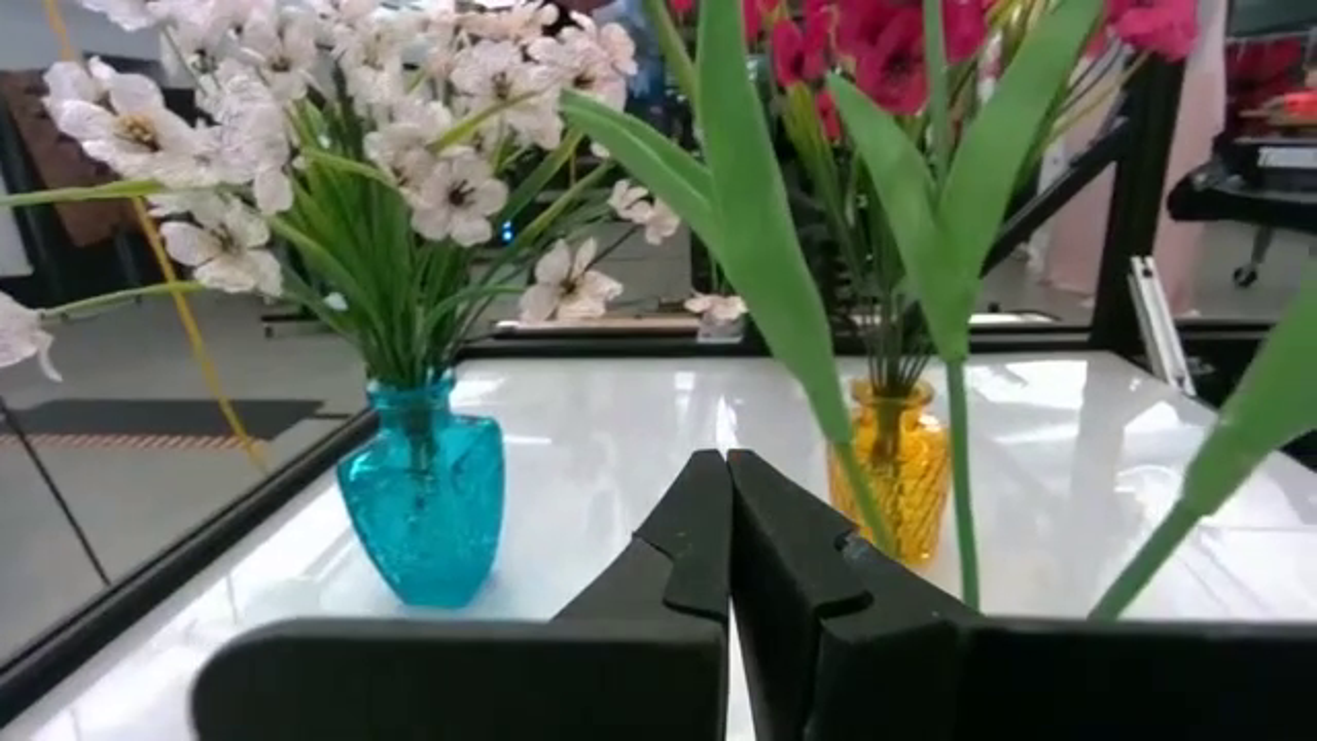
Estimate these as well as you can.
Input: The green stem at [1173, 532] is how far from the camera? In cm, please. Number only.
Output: 11.7
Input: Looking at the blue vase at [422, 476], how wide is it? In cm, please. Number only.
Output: 8.5
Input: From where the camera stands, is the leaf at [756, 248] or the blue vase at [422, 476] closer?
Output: leaf
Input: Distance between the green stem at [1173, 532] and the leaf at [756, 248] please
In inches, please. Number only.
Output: 3.7
